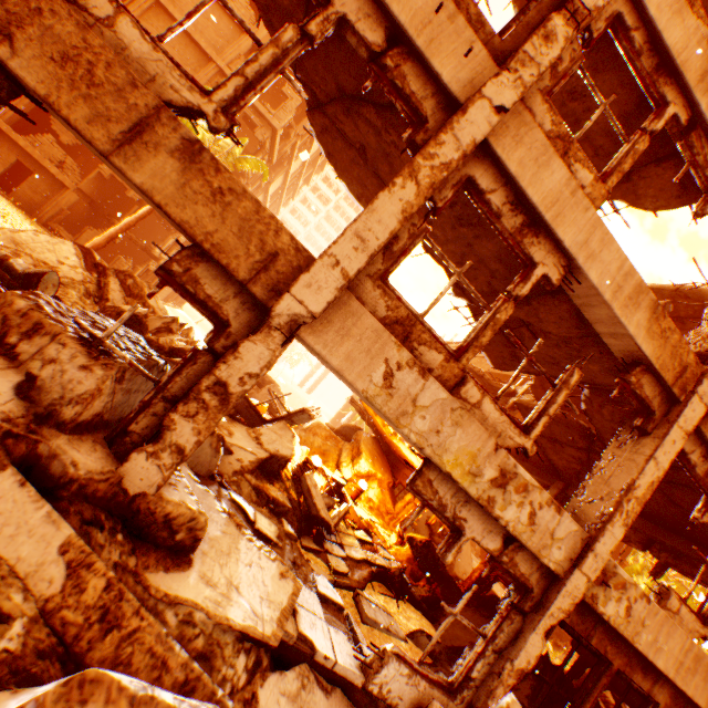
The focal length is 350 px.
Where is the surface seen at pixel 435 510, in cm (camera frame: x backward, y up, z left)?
(-419, -185, -96)

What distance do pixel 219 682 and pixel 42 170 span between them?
2902cm

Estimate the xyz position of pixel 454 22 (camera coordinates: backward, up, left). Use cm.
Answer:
(-373, 349, -105)

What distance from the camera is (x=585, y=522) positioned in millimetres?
4859

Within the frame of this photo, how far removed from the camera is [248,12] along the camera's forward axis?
24062 millimetres

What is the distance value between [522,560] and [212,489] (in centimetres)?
444

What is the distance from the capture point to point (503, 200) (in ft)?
13.6

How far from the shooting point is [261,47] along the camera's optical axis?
11.1 feet

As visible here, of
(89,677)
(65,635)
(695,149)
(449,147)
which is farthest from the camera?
(695,149)

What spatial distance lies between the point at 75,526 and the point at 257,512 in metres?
3.29

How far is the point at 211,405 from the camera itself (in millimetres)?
3219

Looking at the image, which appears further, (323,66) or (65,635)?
(323,66)

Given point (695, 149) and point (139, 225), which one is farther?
point (139, 225)

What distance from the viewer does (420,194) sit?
3.65 meters

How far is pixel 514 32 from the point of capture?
4.09 meters

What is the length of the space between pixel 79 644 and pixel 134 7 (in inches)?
1297

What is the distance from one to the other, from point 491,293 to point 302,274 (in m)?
4.21

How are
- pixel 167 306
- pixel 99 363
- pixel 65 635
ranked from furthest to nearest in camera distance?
pixel 167 306
pixel 99 363
pixel 65 635

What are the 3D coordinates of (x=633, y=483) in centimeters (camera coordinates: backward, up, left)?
(-478, -176, -377)

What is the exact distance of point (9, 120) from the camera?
815 inches

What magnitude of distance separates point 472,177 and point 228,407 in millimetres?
3609

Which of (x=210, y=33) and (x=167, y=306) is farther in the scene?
(x=167, y=306)

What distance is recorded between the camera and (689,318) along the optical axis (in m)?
11.2
